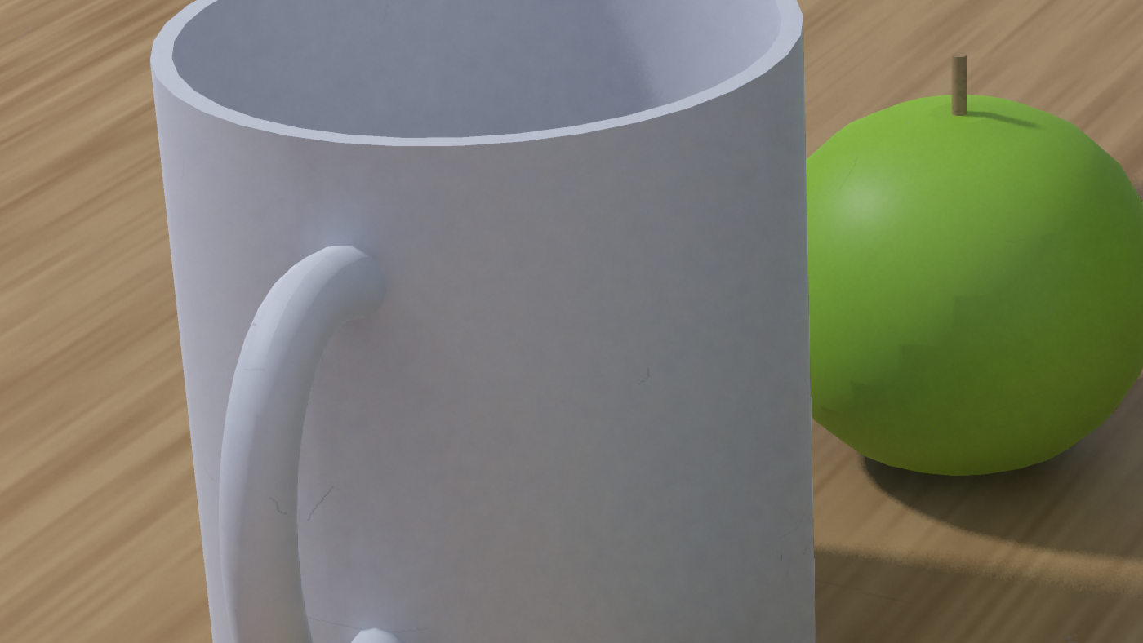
depth at the point at (902,442): 52.3 centimetres
nearer of the point at (721,266) and the point at (978,268): the point at (721,266)
sensor-to-point at (812,199) distance: 52.5 centimetres
the point at (313,305) range from camera: 40.5 centimetres
viewer distance to the point at (949,469): 52.9 centimetres
